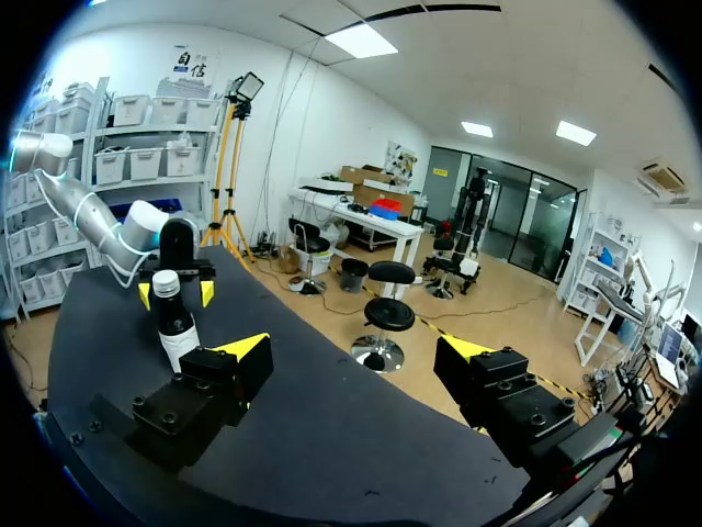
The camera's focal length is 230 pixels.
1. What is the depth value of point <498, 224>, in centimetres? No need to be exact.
roughly 419 cm
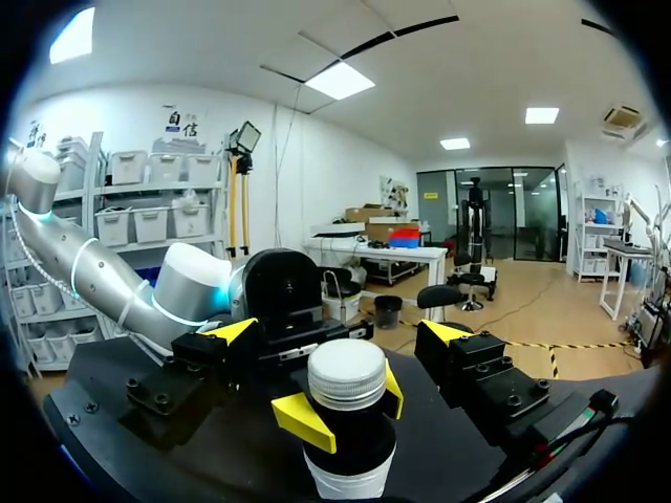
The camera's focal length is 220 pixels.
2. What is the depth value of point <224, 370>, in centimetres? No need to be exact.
roughly 7 cm
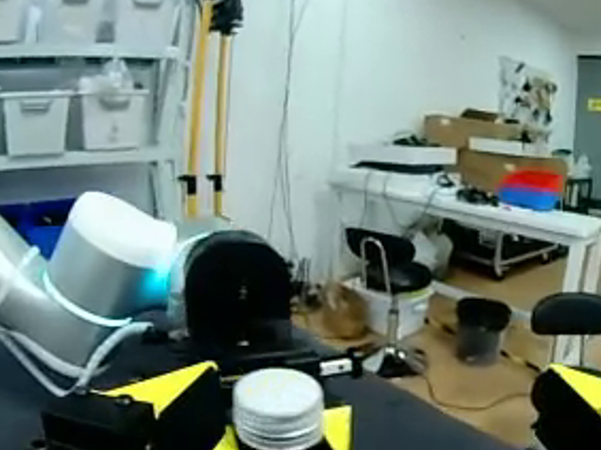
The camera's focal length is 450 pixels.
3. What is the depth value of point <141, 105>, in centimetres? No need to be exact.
roughly 165 cm
